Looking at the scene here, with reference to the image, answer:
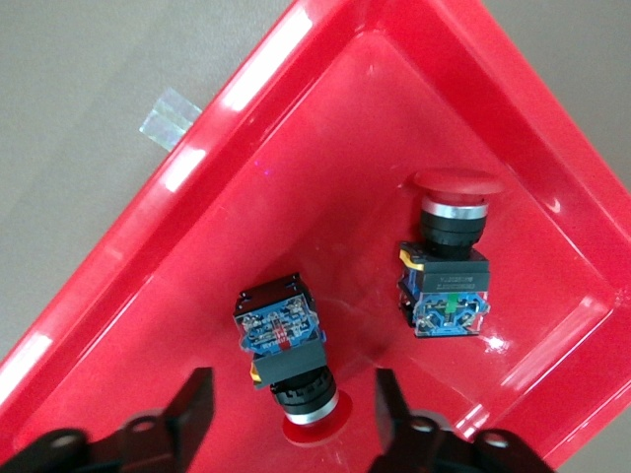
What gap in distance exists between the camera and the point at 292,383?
17.8cm

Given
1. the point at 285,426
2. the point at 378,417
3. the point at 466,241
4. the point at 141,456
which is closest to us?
the point at 141,456

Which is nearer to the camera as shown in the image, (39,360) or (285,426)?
(39,360)

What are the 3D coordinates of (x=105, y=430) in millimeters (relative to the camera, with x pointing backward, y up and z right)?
(-205, -102, -115)

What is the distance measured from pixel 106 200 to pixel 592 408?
0.275 meters

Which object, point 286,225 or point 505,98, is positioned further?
point 286,225

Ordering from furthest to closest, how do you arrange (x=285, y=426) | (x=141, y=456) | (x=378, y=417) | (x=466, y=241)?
(x=285, y=426)
(x=466, y=241)
(x=378, y=417)
(x=141, y=456)

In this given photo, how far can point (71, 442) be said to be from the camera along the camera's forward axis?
0.101m

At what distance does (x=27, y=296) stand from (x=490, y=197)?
9.18 inches

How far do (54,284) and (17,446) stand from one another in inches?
3.73

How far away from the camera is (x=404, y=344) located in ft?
0.700

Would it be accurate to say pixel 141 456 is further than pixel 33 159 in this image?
No

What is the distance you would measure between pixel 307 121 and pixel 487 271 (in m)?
0.106

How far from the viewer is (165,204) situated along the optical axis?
15.0cm

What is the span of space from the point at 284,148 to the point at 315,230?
4.2cm

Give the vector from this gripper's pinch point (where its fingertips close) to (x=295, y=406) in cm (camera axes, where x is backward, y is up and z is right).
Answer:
(-1.3, -1.5, -0.1)

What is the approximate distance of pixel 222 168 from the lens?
0.161 meters

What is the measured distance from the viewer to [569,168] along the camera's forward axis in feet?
0.546

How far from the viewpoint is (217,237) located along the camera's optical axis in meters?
0.184

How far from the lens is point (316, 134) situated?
0.177 m

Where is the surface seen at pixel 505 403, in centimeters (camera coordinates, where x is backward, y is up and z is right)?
(-23.4, -10.0, 11.5)

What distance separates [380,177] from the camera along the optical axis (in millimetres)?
186

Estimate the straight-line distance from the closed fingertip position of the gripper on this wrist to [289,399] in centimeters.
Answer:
1.9

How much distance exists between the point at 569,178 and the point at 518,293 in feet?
0.234

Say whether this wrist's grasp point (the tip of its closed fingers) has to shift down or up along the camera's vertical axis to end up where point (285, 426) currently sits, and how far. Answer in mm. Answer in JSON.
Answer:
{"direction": "down", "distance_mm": 30}

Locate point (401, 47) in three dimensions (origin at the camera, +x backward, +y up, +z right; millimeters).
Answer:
(-170, 86, 37)

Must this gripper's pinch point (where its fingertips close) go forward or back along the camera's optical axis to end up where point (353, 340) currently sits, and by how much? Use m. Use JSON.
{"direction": "forward", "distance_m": 0.044}
